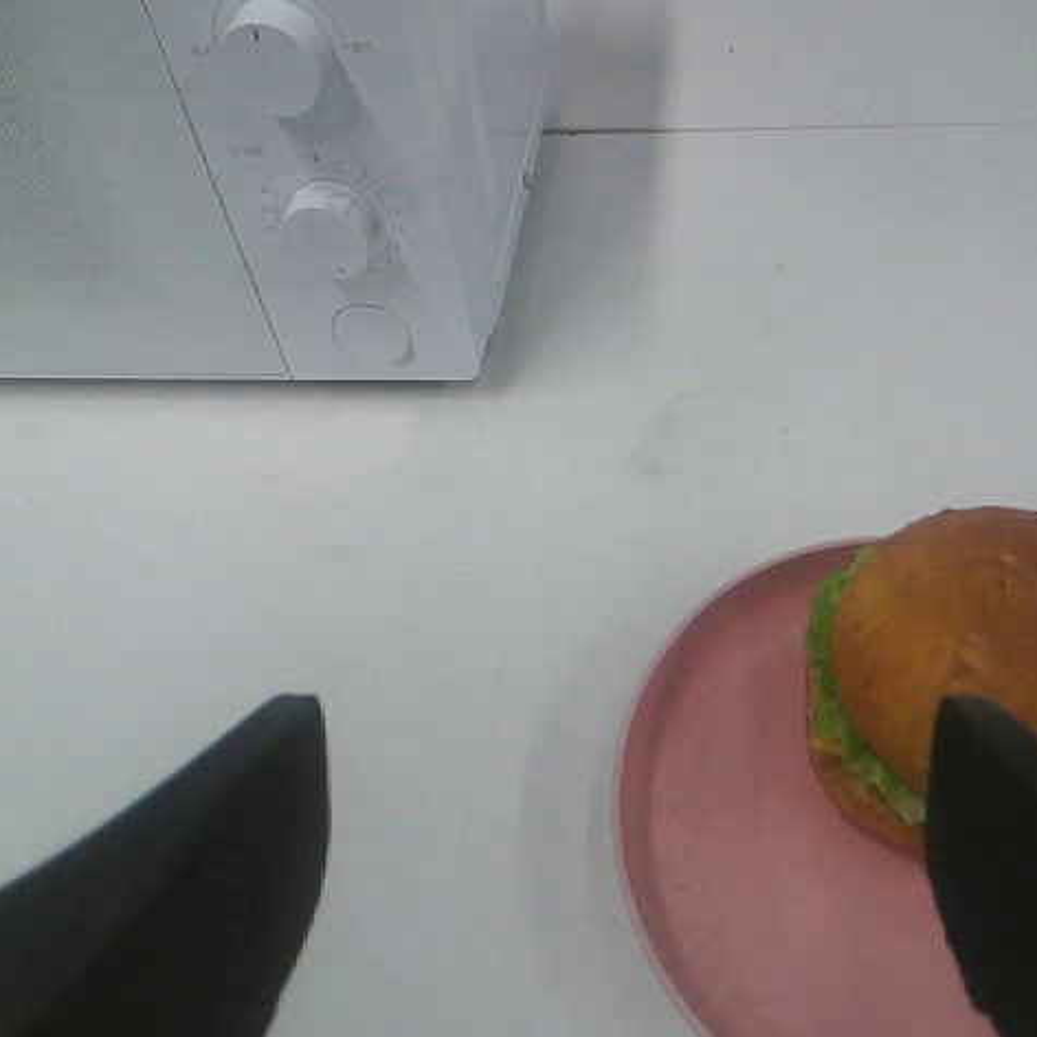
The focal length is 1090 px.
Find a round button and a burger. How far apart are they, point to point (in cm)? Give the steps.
Round button: at (372, 332), depth ≈ 50.5 cm
Burger: at (998, 660), depth ≈ 32.0 cm
Difference in the image plane ≈ 25.6 cm
Depth difference = 50.5 − 32.0 = 18.5 cm
Straight-line distance = √(difference in the image plane² + depth difference²) = √(25.6² + 18.5²) = 31.6 cm
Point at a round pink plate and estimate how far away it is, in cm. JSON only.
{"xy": [741, 882], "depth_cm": 36.9}
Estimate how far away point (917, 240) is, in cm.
60.3
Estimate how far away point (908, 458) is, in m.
0.496
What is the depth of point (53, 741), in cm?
42.4
